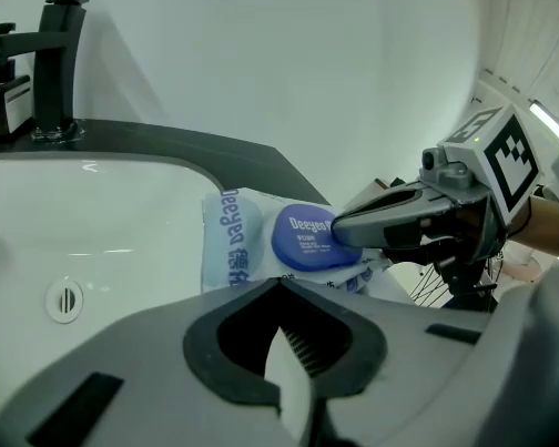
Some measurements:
> Camera distance of the blue lid in millimetres? Not visible? Then just say 'n/a'.
141 mm
